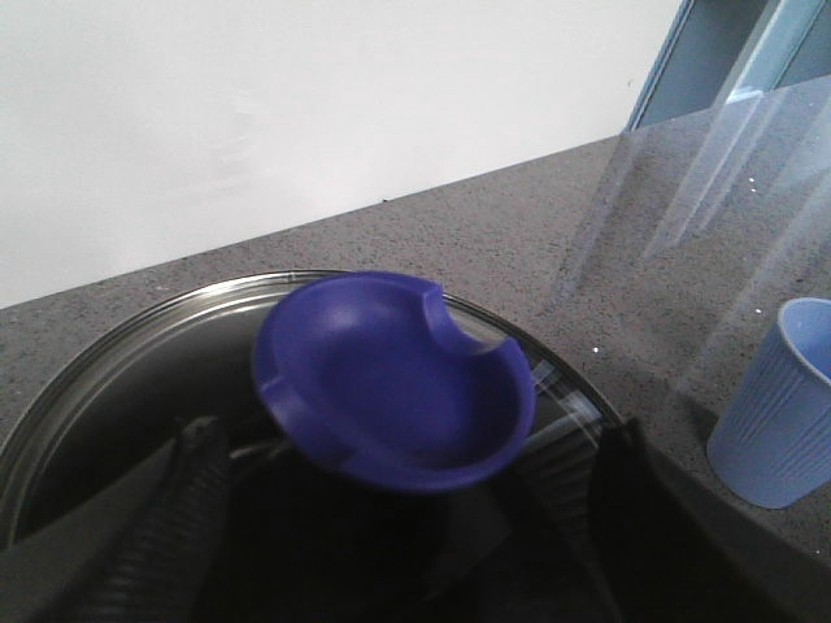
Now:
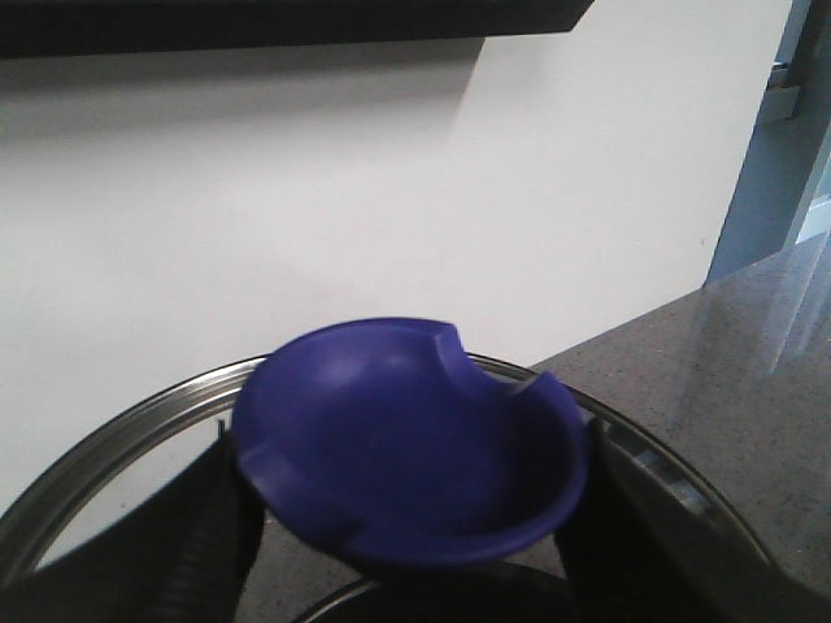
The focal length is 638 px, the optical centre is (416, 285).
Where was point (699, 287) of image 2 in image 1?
[618, 132]
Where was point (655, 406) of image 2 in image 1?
[560, 231]
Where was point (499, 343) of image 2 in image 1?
[415, 151]
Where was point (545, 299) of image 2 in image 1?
[469, 112]
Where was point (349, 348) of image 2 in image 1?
moved
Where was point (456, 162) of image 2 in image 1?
out of view
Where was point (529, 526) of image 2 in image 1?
on the gripper
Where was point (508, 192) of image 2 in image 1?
out of view
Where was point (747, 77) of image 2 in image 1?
out of view
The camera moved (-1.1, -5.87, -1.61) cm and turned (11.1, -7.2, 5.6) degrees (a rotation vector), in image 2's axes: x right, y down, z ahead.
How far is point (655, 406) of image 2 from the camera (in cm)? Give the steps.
In image 1: (560, 231)
Lens distortion: small
Without the rotation = (560, 231) rotated by (-11.1, 7.2, -5.6) degrees = (647, 337)
Parallax in y = 337 - 406 = -69 px
Pixels from centre = 337 - 285 = 52 px
Depth = (focal length · move down - pixels from centre · move ahead) / parallax = (638 · (-5.87) - 52 · (-1.61)) / (-69) = (-3745.06 - (-83.72)) / (-69) = -3661.34 / (-69) = 53.1 cm
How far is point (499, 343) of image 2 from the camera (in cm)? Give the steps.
In image 1: (415, 151)
Lens distortion: small
Without the rotation = (415, 151) rotated by (-11.1, 7.2, -5.6) degrees = (488, 273)
Parallax in y = 273 - 343 = -70 px
Pixels from centre = 273 - 285 = -12 px
Depth = (focal length · move down - pixels from centre · move ahead) / parallax = (638 · (-5.87) - (-12) · (-1.61)) / (-70) = (-3745.06 - 19.32) / (-70) = -3764.38 / (-70) = 53.8 cm
